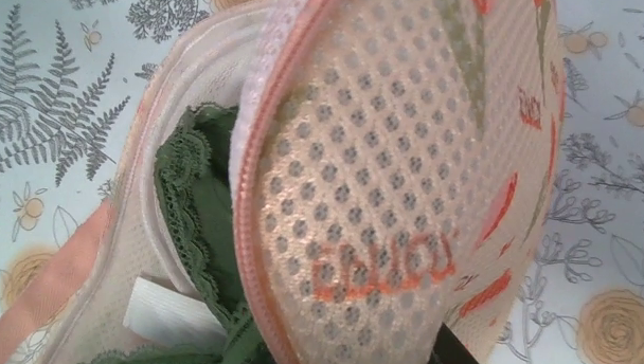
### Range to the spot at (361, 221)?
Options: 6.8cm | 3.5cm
6.8cm

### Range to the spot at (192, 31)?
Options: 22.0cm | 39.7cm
22.0cm

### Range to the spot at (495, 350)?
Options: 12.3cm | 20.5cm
20.5cm

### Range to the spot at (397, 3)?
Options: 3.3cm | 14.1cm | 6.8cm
6.8cm

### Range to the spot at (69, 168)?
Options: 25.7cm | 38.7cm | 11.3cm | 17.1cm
25.7cm

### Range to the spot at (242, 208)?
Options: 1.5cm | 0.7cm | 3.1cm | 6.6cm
6.6cm

